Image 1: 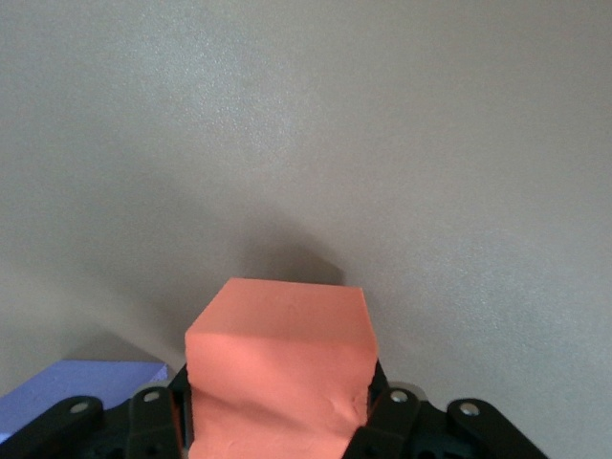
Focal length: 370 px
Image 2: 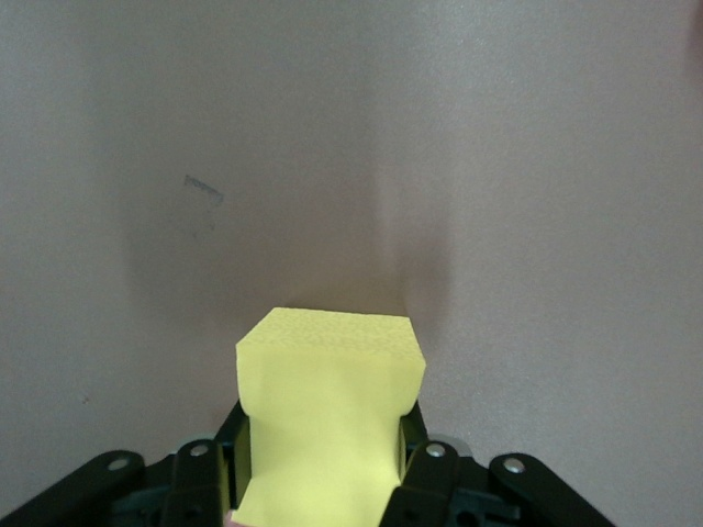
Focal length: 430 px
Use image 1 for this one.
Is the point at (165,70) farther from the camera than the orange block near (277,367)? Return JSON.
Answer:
{"value": true}
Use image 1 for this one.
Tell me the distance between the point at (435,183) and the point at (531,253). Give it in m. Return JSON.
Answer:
{"value_m": 0.060}
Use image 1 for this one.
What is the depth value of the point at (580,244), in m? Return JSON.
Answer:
{"value_m": 0.181}
